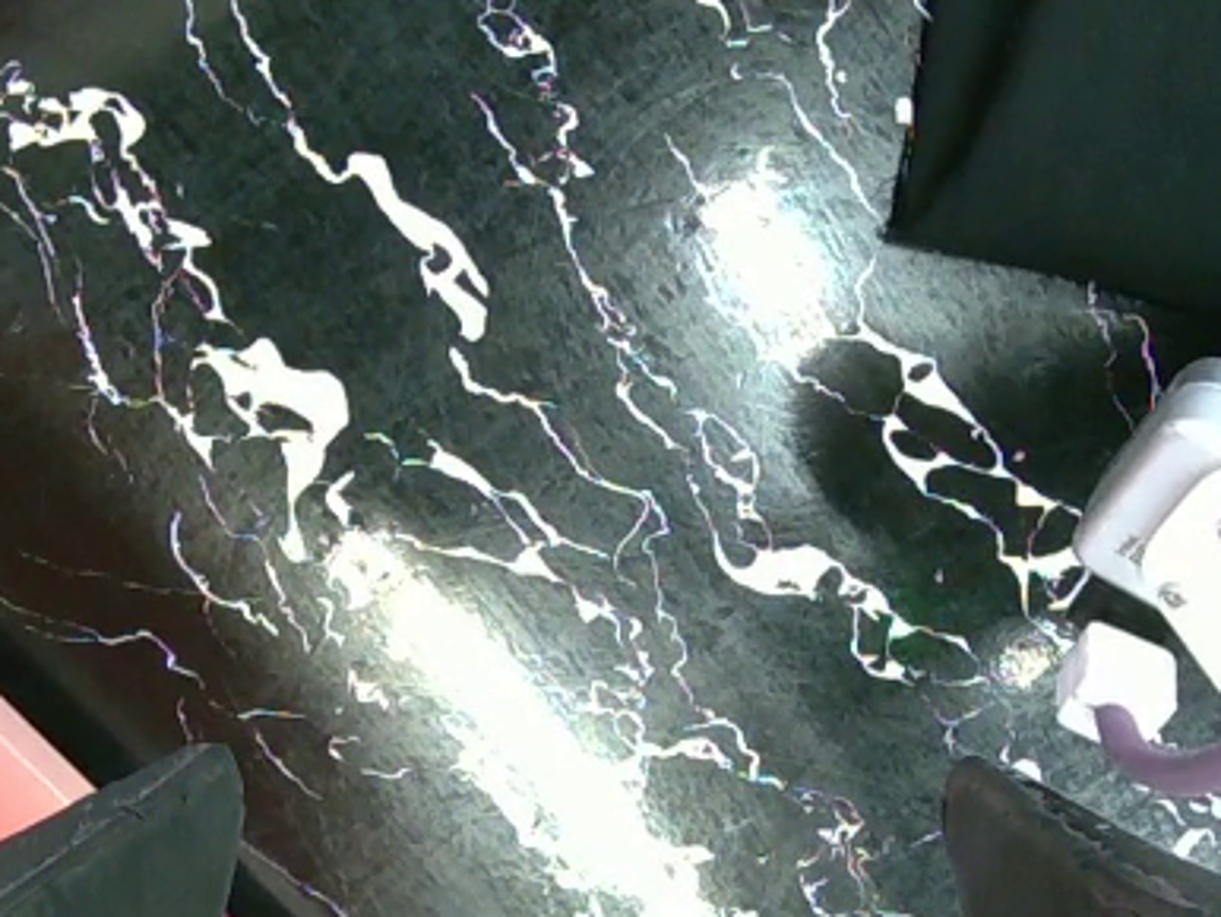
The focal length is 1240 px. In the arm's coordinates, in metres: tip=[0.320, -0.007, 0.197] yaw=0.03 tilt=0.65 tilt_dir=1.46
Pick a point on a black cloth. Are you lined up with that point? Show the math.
Black cloth: at (1190, 64)
Spot straight below the gripper: (521, 548)
Offset right in the image ≈ 0.172 m
Offset up in the image ≈ 0.128 m
Image right, in the arm's axes = (cos(yaw), sin(yaw)) = (cos(0.03), sin(0.03)) = (1.000, 0.030)
Image up, in the arm's axes = (-sin(yaw), cos(yaw)) = (-0.030, 1.000)
Move = offset right · image right + offset up · image up = 0.172 · (1.000, 0.030) + 0.128 · (-0.030, 1.000) = (0.168, 0.133) m
New position = tip + move = (0.320, -0.007) + (0.168, 0.133) = (0.488, 0.126) m
Length of the move = √(0.168² + 0.133²) = 0.214 m
Lined up (within 0.02 m)? 0.214 ≥ 0.02, so no
